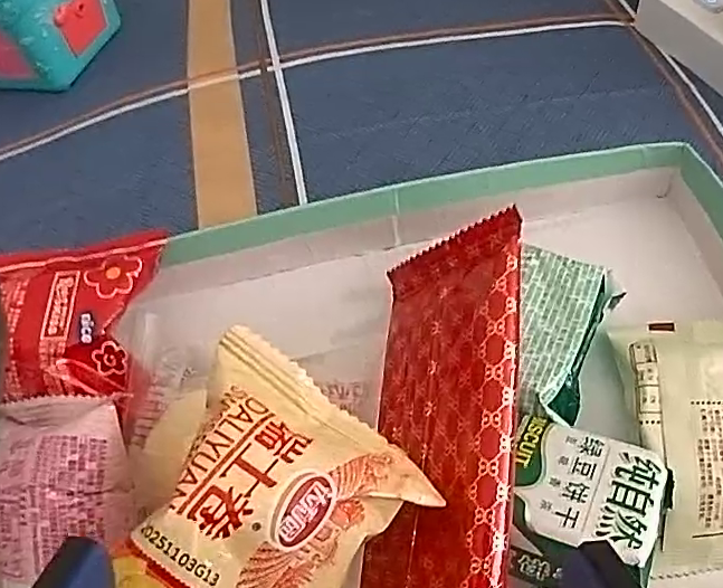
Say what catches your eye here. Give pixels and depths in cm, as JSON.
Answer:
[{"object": "long red wafer packet", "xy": [453, 443], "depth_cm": 16.7}, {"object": "cream-and-orange packet", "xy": [285, 510], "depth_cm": 13.6}]

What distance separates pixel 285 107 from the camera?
12.61 inches

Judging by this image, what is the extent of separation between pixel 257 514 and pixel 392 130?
213 millimetres

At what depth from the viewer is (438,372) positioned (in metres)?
0.181

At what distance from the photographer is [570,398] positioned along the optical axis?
20.9cm

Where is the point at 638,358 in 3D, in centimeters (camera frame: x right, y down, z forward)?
(9.3, 2.0, 21.7)

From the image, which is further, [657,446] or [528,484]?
[657,446]

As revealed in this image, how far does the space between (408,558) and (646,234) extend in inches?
6.78

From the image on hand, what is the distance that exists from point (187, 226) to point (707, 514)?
0.762 feet

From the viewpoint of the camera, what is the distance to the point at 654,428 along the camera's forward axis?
20.2 cm

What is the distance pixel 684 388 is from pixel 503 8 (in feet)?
0.794

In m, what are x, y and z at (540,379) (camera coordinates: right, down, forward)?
(0.054, 0.025, 0.203)

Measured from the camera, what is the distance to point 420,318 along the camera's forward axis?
0.196m

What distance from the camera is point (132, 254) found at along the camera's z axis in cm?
23.4

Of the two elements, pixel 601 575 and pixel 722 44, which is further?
pixel 722 44

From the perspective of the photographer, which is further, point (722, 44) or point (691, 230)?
point (722, 44)

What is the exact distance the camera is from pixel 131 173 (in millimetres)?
311

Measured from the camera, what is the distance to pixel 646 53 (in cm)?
33.0
